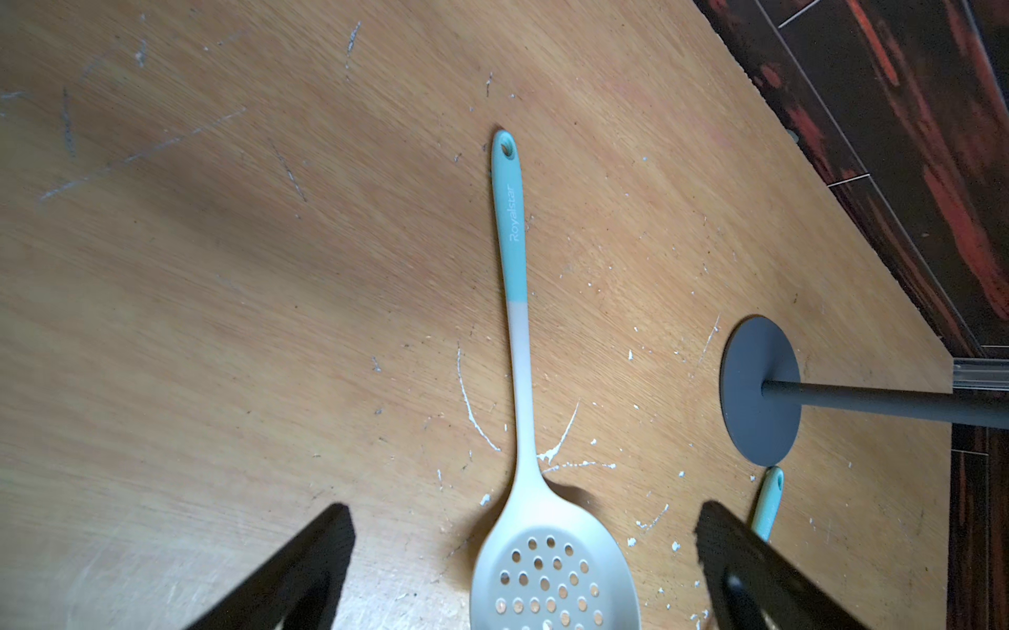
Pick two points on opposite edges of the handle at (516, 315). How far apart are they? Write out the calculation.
Real size ≈ 21.5 cm
Edge pixels: (504, 130), (528, 483)
Size in pixels = √((528 − 504)² + (483 − 130)²) = 354 px
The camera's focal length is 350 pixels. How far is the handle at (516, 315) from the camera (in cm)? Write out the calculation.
Distance from the camera = focal length × real size / size in pixels = 350 × 21.5 / 354 = 21.3 cm
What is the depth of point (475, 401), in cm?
21.9
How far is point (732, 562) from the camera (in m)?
0.08
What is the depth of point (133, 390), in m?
0.15
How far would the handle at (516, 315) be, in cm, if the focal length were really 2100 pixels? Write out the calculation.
Distance from the camera = focal length × real size / size in pixels = 2100 × 21.5 / 354 = 127.5 cm
